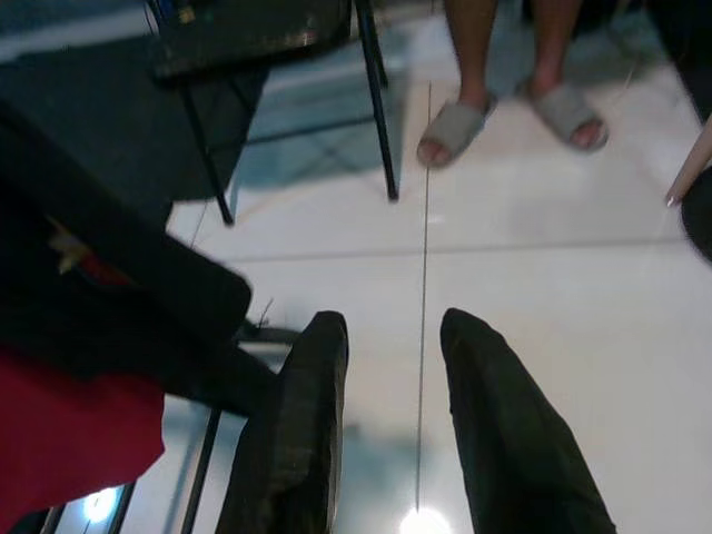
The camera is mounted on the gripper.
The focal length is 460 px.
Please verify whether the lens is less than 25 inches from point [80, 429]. Yes
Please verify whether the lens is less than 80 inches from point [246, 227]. Yes
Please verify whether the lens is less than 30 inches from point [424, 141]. No
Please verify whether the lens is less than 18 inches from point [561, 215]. No
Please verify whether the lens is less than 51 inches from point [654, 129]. Yes
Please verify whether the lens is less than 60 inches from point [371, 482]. Yes
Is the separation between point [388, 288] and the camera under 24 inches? No
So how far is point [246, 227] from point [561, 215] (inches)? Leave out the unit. 26.2
